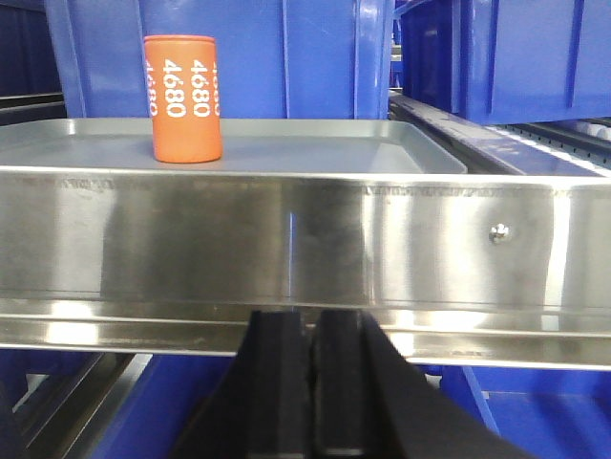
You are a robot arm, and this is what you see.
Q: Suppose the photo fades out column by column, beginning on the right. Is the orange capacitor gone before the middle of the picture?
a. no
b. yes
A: a.
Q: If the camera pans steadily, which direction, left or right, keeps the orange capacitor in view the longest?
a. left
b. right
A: a.
